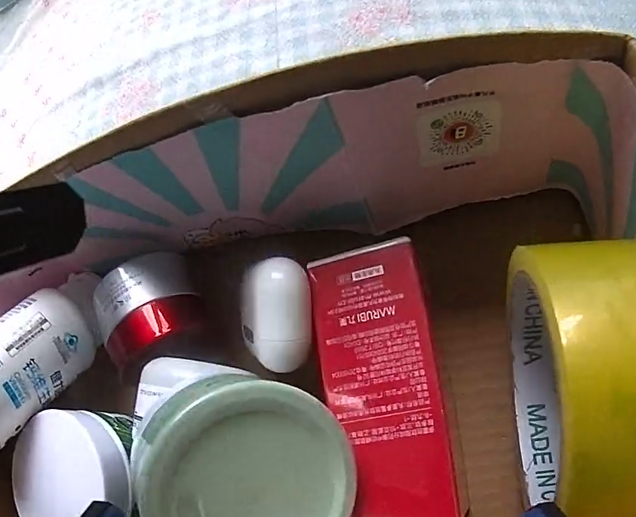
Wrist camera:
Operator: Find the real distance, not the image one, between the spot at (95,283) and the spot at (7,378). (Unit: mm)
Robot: 69 mm.
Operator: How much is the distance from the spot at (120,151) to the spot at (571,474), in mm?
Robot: 166 mm.
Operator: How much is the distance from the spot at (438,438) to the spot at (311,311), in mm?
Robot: 65 mm.
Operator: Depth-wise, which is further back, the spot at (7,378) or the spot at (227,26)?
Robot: The spot at (227,26).
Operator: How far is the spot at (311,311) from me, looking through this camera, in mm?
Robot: 171 mm.
